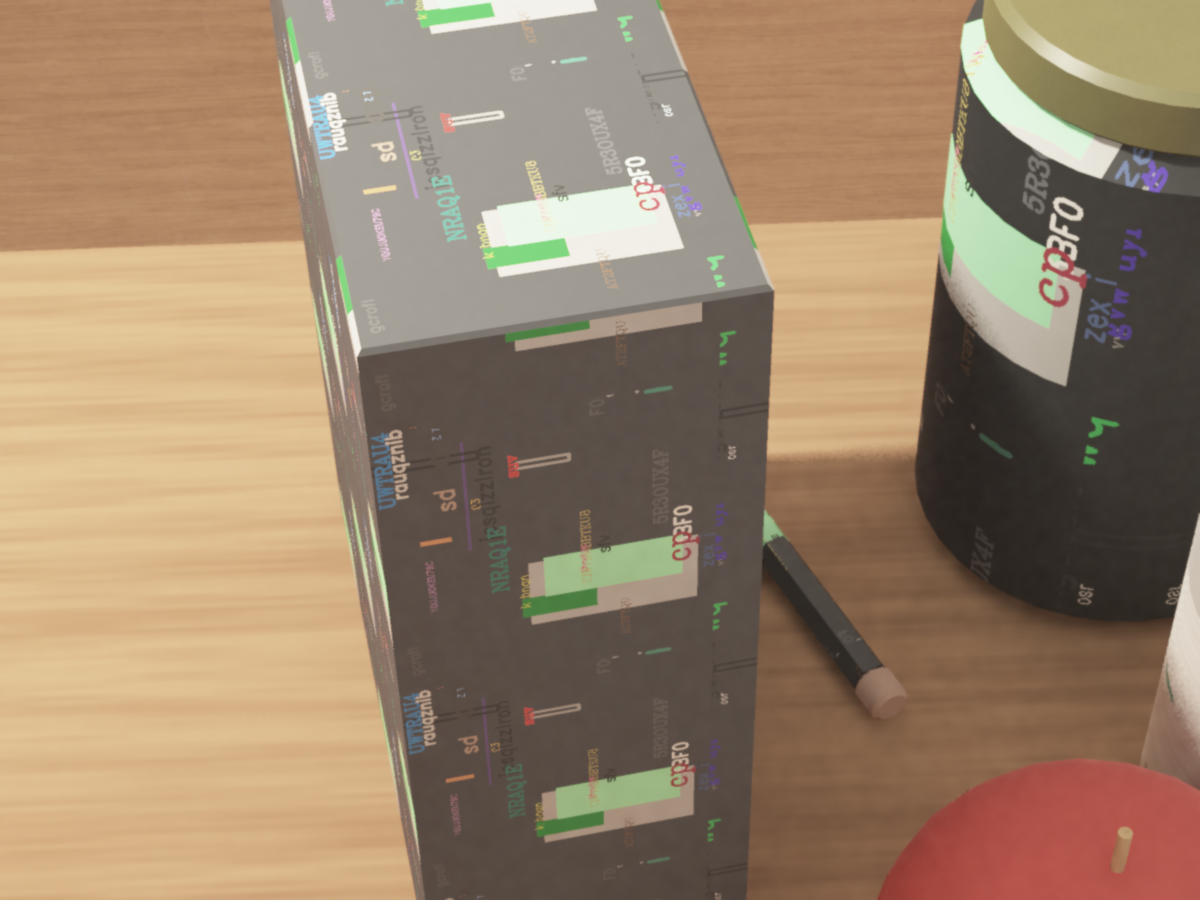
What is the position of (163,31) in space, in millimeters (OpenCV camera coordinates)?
(-410, -393, 2241)

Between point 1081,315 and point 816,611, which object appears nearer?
point 1081,315

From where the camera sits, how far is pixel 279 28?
0.443 metres

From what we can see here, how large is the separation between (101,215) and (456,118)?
173.1 centimetres

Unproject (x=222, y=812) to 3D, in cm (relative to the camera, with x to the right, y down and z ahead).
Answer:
(-8.2, 7.9, 51.9)

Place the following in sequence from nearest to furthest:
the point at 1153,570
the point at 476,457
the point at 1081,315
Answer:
1. the point at 476,457
2. the point at 1081,315
3. the point at 1153,570

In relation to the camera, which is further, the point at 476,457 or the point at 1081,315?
the point at 1081,315

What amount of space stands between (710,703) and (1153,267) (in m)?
0.130

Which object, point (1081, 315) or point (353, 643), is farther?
point (353, 643)

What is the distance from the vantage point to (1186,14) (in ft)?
1.513

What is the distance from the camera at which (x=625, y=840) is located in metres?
0.444

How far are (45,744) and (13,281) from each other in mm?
159

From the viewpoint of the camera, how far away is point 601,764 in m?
0.425

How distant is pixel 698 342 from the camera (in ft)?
1.168

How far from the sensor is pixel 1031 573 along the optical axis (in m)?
0.542

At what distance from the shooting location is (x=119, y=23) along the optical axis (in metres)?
2.251

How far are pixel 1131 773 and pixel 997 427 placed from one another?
0.347 feet

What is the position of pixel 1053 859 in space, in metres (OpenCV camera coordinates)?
(0.079, 0.072, 0.417)

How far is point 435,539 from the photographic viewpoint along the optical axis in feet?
1.228

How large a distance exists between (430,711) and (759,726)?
14.5 centimetres

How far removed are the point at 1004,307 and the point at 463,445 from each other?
175 millimetres

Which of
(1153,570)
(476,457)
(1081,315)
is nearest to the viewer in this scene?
(476,457)

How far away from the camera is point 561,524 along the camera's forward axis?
0.378m
